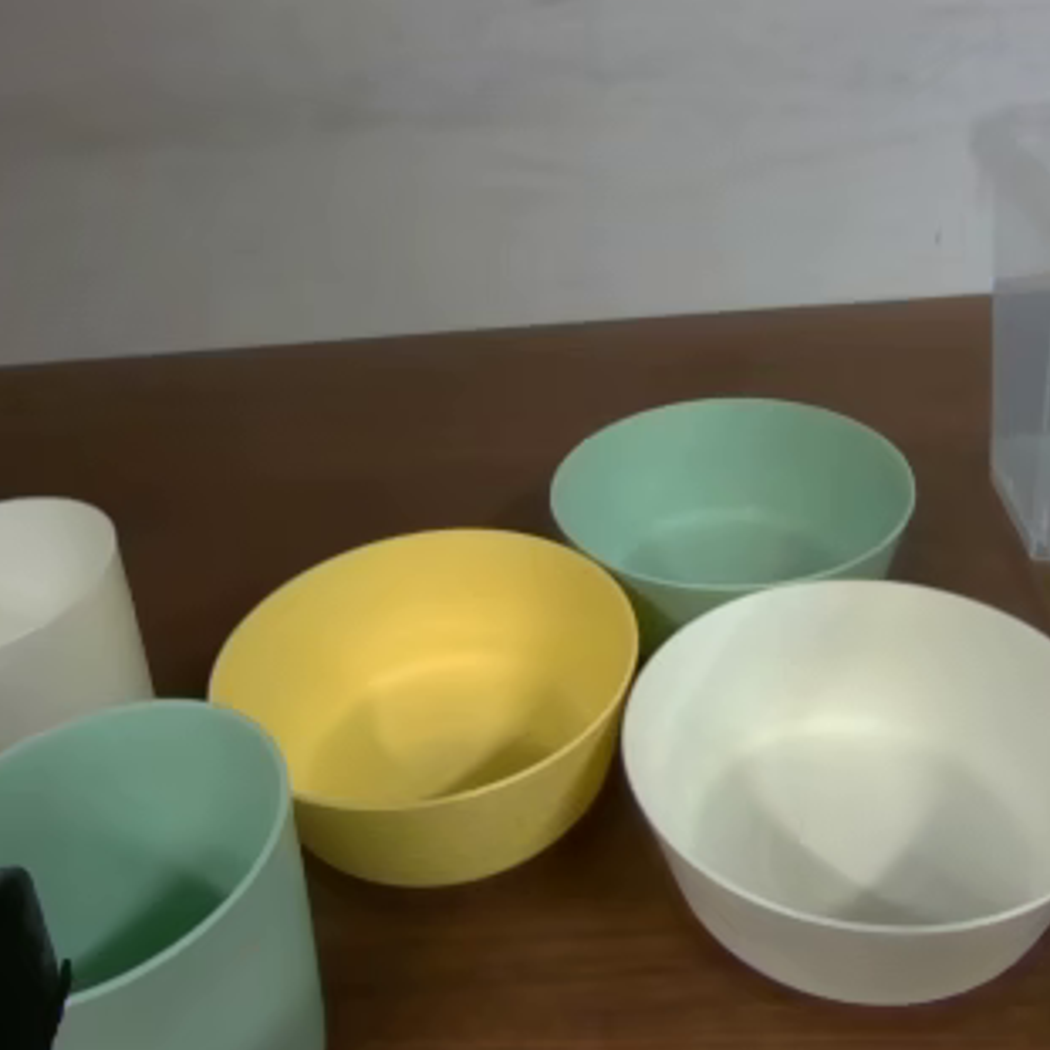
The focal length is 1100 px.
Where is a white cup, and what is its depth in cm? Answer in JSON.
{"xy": [872, 741], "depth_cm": 31.8}
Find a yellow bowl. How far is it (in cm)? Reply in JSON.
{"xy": [430, 666], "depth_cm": 36.3}
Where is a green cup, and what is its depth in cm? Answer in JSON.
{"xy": [129, 801], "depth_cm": 25.0}
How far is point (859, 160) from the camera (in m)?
0.56
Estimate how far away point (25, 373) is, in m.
0.63
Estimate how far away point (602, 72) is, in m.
0.54
